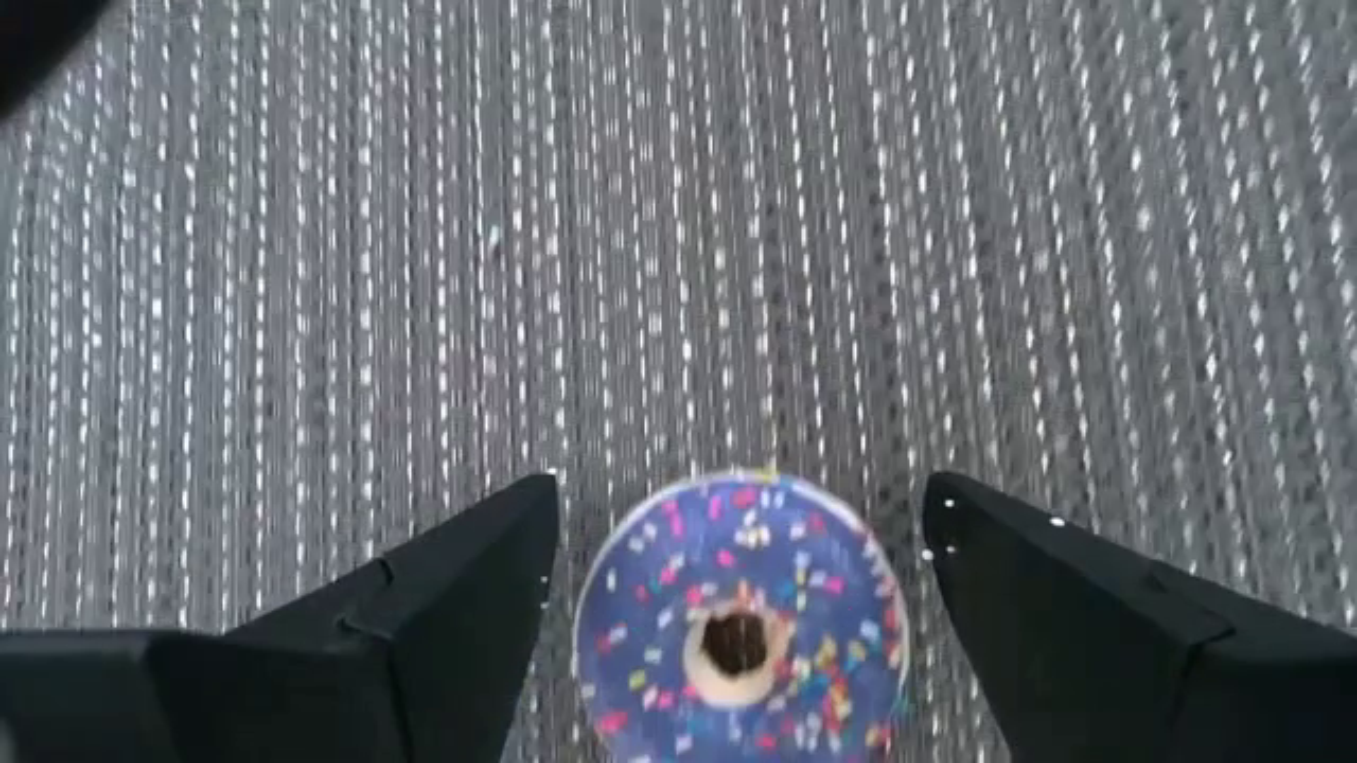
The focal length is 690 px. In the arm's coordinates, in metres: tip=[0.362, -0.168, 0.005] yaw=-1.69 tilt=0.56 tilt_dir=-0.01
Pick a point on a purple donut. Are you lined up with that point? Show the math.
Purple donut: at (734, 628)
Where the gripper would land: (747, 509)
Gap right in the image: about -0.003 m
Gap up in the image: about -0.017 m
Image right, in the arm's axes = (cos(yaw), sin(yaw)) = (cos(-1.69), sin(-1.69)) = (-0.119, -0.993)
Image up, in the arm's axes = (-sin(yaw), cos(yaw)) = (0.993, -0.119)
Move = gap right * image right + gap up * image up = -0.003 * (-0.119, -0.993) + (-0.017) * (0.993, -0.119) = (-0.017, 0.005) m
New position = tip + move = (0.362, -0.168) + (-0.017, 0.005) = (0.345, -0.163) m
Length of the move = sqrt((-0.017)^2 + 0.005^2) = 0.018 m
Lined up (within 0.02 m)? 0.018 < 0.02, so yes
